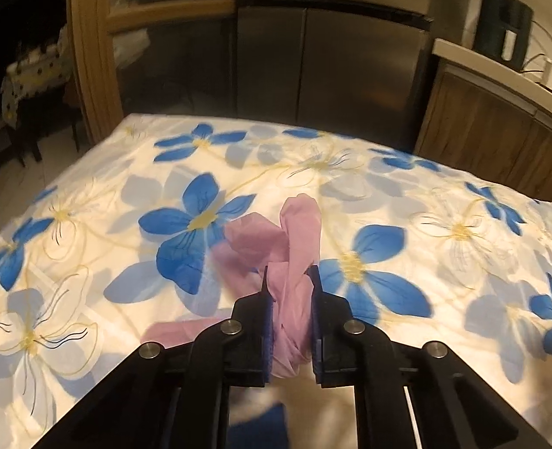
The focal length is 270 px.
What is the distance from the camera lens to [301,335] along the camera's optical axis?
0.097 metres

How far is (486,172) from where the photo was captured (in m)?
0.601

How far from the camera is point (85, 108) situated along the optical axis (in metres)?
0.653

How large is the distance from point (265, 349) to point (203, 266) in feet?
0.312

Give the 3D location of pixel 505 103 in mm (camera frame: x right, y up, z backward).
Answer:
(603, 313, -459)

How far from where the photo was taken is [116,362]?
0.111 m

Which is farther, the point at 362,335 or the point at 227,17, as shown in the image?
the point at 227,17

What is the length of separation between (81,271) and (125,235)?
0.043 m

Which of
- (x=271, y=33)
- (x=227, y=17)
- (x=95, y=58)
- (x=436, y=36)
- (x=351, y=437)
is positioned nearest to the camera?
(x=351, y=437)

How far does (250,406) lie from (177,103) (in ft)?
3.615

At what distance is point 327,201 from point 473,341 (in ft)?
0.506

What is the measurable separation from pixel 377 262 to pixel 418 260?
3.3cm

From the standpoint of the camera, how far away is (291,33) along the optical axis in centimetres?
68.1

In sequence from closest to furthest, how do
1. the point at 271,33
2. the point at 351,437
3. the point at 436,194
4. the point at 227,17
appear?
the point at 351,437, the point at 436,194, the point at 271,33, the point at 227,17

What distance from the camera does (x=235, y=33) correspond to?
84.8 centimetres

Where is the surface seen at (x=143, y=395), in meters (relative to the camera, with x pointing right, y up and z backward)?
(-0.034, -0.043, -0.051)

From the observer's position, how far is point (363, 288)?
0.516 feet

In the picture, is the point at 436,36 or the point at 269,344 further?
the point at 436,36

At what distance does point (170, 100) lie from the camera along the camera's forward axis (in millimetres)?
931

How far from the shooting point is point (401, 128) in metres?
0.635

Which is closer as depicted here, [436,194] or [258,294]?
[258,294]

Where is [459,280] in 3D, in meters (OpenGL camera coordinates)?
(0.130, -0.043, -0.158)

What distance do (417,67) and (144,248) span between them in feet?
2.233
